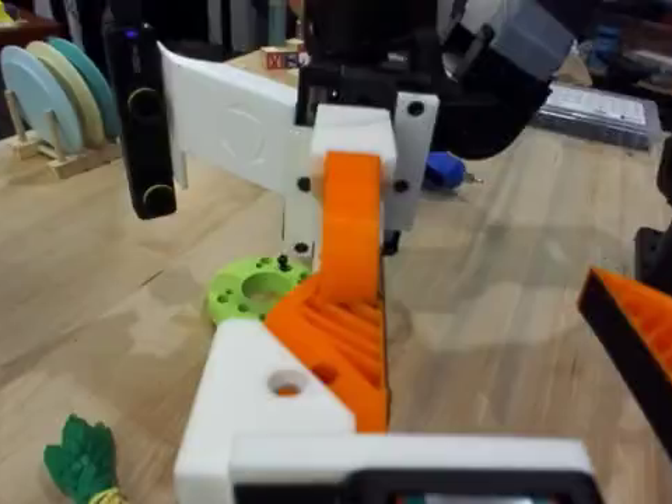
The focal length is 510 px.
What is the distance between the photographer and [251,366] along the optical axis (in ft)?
0.45

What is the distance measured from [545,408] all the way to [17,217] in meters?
0.49

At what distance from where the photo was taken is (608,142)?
765 millimetres

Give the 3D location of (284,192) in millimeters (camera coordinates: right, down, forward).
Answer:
(-28, -33, 285)

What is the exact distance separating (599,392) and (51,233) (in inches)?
18.95

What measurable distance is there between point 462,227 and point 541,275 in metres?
0.10

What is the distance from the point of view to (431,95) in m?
0.23

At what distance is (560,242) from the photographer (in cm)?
52.9

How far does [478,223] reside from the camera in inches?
21.53

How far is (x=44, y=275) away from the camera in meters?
0.43

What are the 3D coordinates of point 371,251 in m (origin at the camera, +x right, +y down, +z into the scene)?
(0.012, 0.000, 0.166)

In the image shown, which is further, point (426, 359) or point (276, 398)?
point (426, 359)

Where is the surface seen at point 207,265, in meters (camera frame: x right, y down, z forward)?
(-0.112, 0.012, 0.452)

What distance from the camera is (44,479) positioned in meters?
0.29

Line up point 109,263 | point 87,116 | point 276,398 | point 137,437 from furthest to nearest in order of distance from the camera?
point 87,116
point 109,263
point 137,437
point 276,398

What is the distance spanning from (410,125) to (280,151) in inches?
2.99

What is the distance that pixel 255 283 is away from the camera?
0.42 metres

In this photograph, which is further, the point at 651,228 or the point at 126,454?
the point at 651,228

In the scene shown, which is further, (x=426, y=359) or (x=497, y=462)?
(x=426, y=359)

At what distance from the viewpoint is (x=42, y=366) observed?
35.1cm

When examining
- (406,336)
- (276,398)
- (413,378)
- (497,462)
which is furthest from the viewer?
(406,336)

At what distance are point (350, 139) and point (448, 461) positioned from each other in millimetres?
126

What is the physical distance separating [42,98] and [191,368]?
13.37 inches
